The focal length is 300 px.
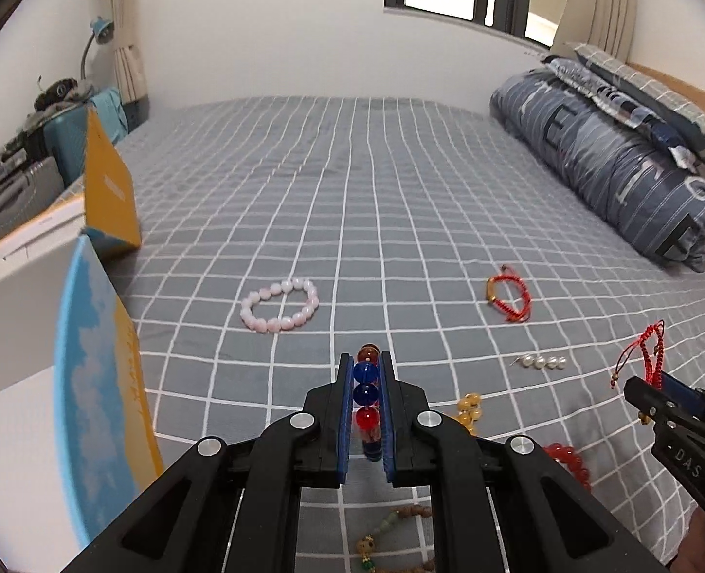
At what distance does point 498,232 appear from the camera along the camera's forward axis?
426mm

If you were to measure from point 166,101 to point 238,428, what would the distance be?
131.3 centimetres

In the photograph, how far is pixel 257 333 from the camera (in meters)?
0.256

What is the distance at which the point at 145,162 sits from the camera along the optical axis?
62.9 cm

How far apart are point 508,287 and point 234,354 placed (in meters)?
0.304

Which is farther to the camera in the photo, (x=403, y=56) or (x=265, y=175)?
(x=403, y=56)

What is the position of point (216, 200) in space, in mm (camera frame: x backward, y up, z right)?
(-463, 148, -234)

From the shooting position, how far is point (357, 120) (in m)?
0.826

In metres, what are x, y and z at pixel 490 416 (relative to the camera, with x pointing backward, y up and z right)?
(-0.205, -0.104, 0.110)

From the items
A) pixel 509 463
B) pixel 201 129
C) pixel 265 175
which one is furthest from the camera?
pixel 201 129

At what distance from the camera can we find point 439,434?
0.067 metres

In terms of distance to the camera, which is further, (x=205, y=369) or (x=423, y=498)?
(x=205, y=369)

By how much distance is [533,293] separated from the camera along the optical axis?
316 mm

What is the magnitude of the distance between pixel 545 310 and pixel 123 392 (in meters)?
0.414

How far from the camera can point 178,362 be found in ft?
0.737

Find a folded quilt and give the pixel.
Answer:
(609, 158)

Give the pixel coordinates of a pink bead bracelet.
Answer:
(278, 304)

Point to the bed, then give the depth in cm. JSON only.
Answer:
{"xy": [366, 177], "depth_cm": 55.4}

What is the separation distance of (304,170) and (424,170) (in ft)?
0.849

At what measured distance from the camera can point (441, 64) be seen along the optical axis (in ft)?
2.815
